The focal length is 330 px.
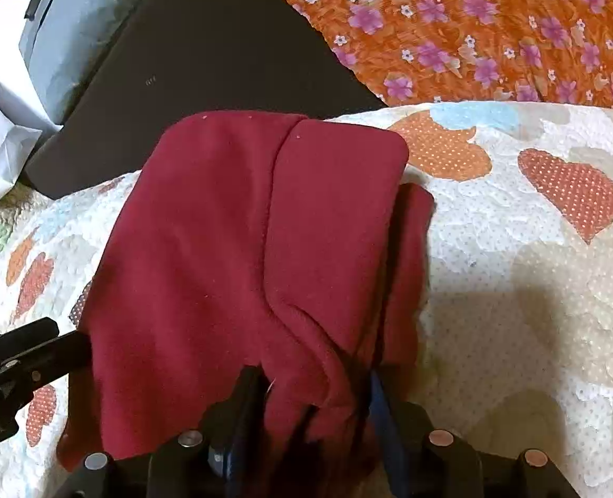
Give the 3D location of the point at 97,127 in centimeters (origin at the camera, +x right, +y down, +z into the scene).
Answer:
(-29.6, -18.5, 37.4)

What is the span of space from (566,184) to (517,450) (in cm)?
18.8

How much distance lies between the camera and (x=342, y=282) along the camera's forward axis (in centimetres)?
12.3

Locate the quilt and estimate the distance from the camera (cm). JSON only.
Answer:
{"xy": [545, 290], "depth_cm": 14.1}

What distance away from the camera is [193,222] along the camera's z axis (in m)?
0.163

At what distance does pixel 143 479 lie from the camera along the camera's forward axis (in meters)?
0.059

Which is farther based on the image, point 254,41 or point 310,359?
point 254,41

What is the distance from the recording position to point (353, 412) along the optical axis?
10.0 cm

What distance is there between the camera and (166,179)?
0.193 metres

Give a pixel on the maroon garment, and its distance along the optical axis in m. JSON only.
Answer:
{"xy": [245, 259], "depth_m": 0.143}

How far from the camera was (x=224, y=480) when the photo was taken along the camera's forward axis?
6.0 cm

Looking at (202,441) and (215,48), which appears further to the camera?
(215,48)

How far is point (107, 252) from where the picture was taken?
169 millimetres

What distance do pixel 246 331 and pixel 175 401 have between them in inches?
1.64

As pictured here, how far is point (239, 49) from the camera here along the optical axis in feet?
0.944

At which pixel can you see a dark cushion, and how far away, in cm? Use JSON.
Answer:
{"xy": [203, 53], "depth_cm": 29.4}

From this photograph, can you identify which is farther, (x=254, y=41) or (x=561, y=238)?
(x=254, y=41)

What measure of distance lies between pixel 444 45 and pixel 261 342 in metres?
0.315

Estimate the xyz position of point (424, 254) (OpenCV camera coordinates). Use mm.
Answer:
(67, 2, 177)

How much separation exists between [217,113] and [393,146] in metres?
0.136
